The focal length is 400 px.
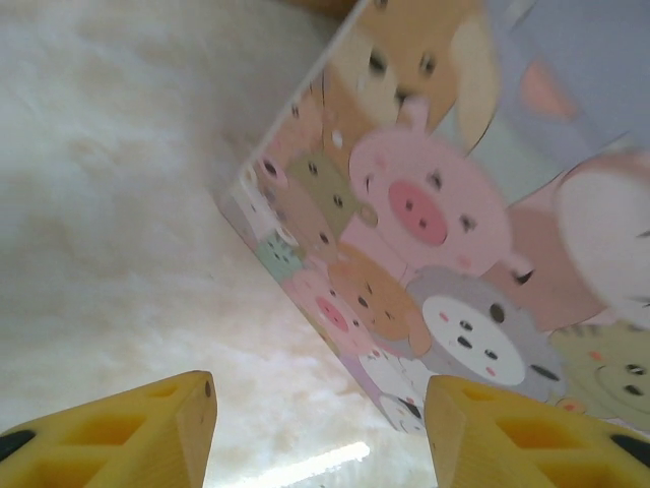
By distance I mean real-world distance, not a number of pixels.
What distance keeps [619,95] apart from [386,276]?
11.2 cm

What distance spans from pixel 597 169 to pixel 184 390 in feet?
0.345

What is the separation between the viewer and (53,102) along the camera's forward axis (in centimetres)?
24.1

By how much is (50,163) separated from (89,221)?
41 mm

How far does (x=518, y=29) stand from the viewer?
0.089 metres

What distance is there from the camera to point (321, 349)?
283 mm

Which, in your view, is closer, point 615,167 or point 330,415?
point 615,167

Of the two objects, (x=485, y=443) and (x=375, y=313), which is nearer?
(x=485, y=443)

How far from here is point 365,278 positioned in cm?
19.3

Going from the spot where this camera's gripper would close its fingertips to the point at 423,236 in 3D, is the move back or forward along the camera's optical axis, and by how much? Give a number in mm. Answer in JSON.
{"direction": "forward", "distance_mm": 54}

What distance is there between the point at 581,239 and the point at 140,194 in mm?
236

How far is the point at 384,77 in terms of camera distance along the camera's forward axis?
0.120 metres

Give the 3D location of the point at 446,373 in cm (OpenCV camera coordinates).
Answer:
(6.3, 6.2, 19.5)

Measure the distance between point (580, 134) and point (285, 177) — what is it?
124 mm

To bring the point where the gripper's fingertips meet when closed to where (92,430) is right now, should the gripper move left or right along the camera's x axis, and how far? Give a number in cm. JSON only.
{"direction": "left", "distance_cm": 4.1}

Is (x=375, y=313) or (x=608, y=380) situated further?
(x=375, y=313)

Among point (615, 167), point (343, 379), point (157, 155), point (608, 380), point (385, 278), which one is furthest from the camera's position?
point (343, 379)

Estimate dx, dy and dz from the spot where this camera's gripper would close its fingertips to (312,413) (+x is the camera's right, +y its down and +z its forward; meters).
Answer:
(-0.005, 0.077, 0.175)

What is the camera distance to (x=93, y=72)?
0.841 feet

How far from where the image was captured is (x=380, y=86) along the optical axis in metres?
0.123

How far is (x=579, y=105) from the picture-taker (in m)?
0.089

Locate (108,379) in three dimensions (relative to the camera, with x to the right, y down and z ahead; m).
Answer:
(-0.117, 0.073, 0.220)

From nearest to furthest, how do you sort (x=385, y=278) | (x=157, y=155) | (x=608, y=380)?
(x=608, y=380) → (x=385, y=278) → (x=157, y=155)

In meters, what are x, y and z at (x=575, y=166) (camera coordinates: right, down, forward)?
(0.063, -0.020, 0.097)

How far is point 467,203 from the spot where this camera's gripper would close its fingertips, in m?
0.074

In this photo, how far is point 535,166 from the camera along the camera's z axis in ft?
0.339

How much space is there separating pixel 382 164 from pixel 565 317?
3.04 inches
